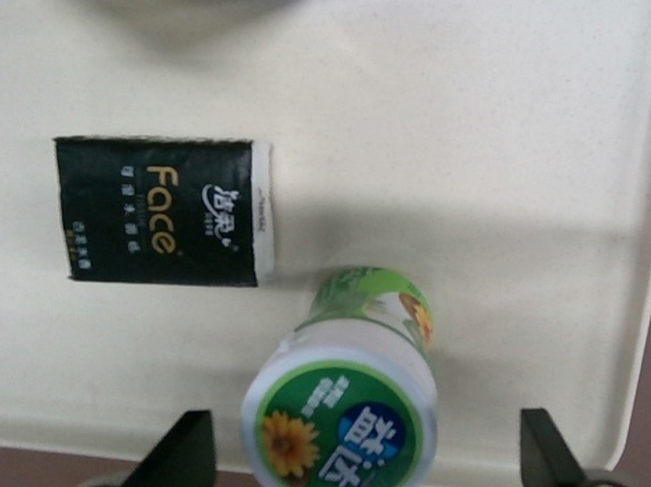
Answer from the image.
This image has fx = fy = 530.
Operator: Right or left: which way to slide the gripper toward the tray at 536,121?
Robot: right
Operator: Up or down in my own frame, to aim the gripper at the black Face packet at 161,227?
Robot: up
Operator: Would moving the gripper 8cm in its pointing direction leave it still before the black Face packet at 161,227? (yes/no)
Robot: No.
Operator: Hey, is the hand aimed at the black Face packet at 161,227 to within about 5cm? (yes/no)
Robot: No.
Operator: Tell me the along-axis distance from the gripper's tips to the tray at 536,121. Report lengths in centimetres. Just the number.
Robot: 6
